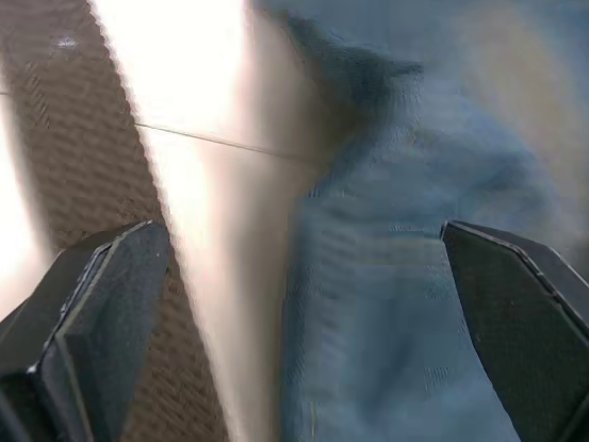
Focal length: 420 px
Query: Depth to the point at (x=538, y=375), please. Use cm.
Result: The camera is 6.9 cm from the point at (x=538, y=375).
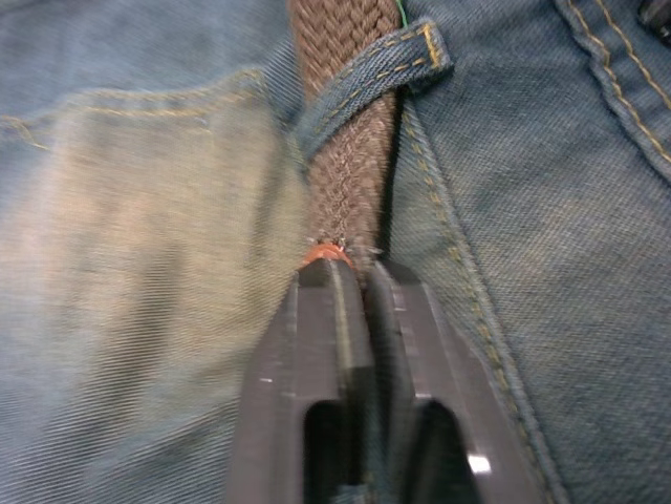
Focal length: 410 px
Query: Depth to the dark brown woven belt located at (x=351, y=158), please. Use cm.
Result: The camera is 10.0 cm from the dark brown woven belt located at (x=351, y=158).
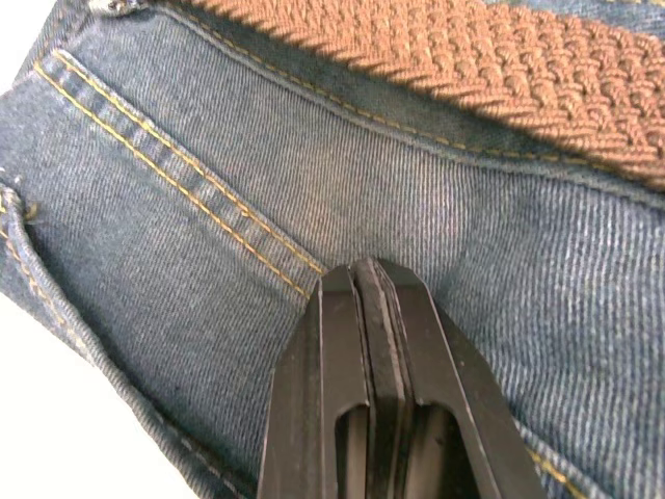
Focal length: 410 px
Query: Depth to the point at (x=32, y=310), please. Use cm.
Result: The camera is 10.4 cm from the point at (x=32, y=310).
